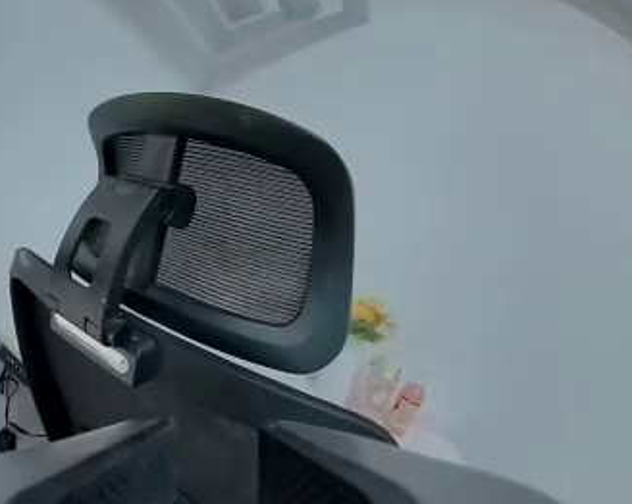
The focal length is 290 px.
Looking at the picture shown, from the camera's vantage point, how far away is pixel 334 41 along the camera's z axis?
920mm

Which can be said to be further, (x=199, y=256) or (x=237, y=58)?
(x=237, y=58)

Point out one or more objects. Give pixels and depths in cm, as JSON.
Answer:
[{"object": "chair", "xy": [239, 229], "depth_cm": 21.5}]

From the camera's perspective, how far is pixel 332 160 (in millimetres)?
204

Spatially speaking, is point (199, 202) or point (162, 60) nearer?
point (199, 202)

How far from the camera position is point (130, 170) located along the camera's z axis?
20.2 cm

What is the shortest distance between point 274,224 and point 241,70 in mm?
960

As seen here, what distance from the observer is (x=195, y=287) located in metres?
0.222

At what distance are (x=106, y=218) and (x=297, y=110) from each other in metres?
0.865

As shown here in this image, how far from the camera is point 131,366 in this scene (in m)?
0.156

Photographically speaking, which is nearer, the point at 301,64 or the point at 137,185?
the point at 137,185

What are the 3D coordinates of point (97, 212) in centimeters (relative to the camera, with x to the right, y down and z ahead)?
(-15.0, -3.3, 16.6)

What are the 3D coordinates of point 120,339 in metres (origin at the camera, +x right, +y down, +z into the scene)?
(-0.129, 0.059, 0.159)

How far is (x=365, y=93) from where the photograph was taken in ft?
2.973

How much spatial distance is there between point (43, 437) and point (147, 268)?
2.493 ft

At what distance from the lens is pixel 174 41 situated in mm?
740

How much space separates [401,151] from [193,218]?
80.9 cm

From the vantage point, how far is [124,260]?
0.525 feet
